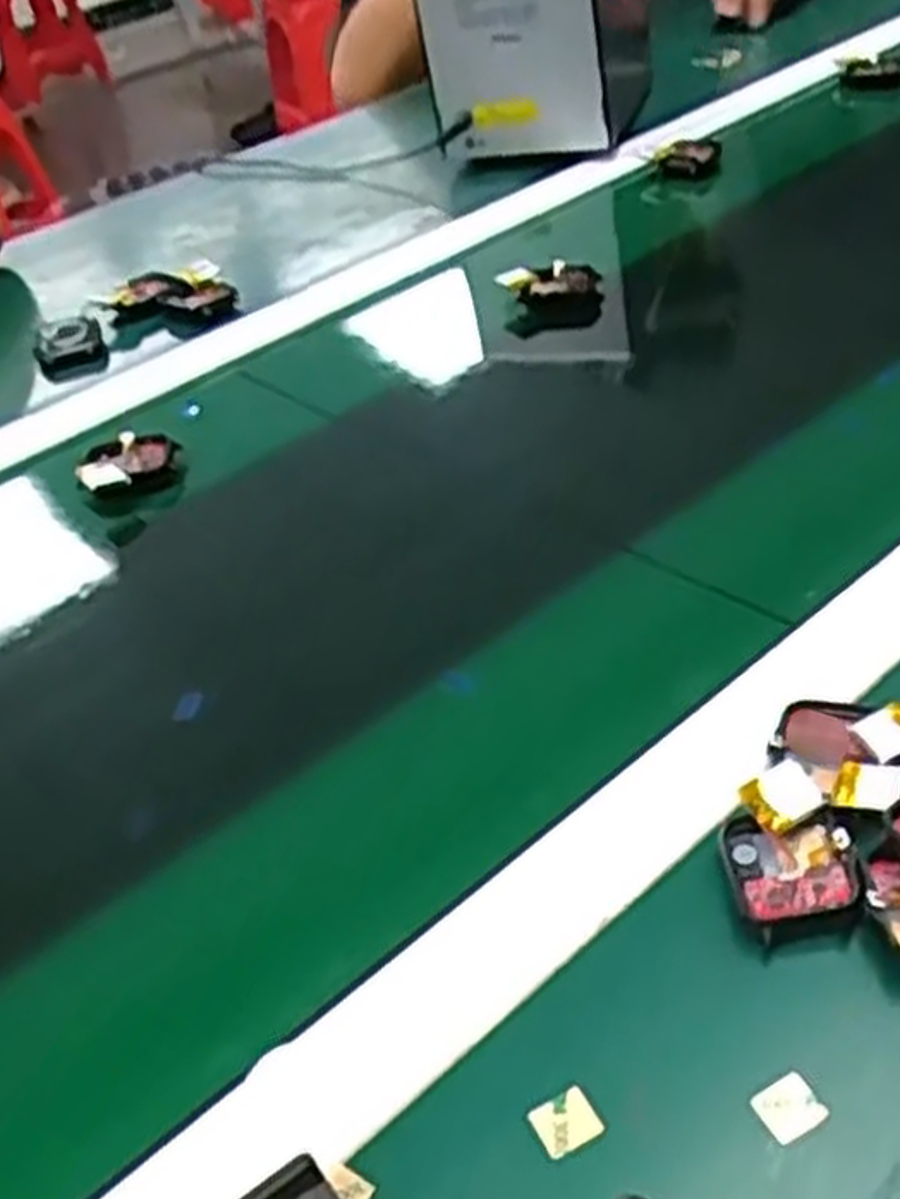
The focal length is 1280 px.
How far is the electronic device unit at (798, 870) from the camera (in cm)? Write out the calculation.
Edges: (724, 872), (858, 873)
Real size ≈ 4.1 cm
Apparent size = √((858 − 724)² + (873 − 872)²) = 134 px
Distance from the camera = focal length × real size / apparent size = 1280 × 4.1 / 134 = 39.2 cm
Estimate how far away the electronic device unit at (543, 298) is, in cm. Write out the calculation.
Edges: (504, 290), (600, 274)
Real size ≈ 5.7 cm
Apparent size = √((600 − 504)² + (290 − 274)²) = 97 px
Distance from the camera = focal length × real size / apparent size = 1280 × 5.7 / 97 = 75.2 cm
